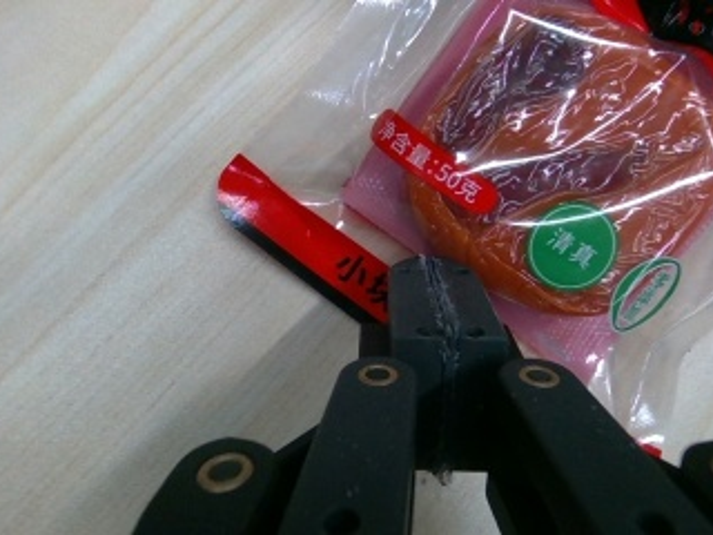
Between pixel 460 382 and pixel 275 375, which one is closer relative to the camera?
pixel 460 382

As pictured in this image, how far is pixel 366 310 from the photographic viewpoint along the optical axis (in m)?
0.108

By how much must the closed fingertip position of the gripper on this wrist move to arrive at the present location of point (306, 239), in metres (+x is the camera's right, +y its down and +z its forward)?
(-0.028, -0.014, 0.003)

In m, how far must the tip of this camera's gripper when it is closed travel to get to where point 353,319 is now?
0.018

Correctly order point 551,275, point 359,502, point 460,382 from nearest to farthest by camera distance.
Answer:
point 359,502, point 460,382, point 551,275

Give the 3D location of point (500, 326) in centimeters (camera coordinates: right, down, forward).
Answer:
(2.3, 1.0, 7.8)

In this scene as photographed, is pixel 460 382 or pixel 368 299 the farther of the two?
pixel 368 299

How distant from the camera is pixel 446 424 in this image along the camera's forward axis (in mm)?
77

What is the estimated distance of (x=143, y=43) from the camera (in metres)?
0.128

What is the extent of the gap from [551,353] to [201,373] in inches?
2.99

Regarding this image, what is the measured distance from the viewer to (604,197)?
0.317 feet

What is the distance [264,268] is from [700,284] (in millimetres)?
112

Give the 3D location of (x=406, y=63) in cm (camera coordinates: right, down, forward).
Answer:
(1.4, -5.6, 13.1)

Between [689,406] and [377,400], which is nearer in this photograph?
[377,400]

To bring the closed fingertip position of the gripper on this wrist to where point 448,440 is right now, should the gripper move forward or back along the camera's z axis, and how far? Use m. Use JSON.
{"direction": "back", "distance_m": 0.035}

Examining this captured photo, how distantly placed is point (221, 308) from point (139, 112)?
2.14 inches

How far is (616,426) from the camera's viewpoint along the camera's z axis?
2.27 inches

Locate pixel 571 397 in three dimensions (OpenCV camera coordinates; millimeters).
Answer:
(29, 18, 64)

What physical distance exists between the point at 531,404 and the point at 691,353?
8.2 centimetres

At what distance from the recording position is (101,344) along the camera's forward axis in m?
0.111

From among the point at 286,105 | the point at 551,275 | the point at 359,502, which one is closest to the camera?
the point at 359,502

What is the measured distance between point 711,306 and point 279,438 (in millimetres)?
114

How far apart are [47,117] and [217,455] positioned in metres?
0.104

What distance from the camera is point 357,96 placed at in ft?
0.421

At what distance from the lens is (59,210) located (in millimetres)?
117

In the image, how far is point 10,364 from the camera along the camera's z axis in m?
0.109

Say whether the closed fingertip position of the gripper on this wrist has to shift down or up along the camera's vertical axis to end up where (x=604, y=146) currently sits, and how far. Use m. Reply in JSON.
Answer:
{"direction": "up", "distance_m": 0.031}
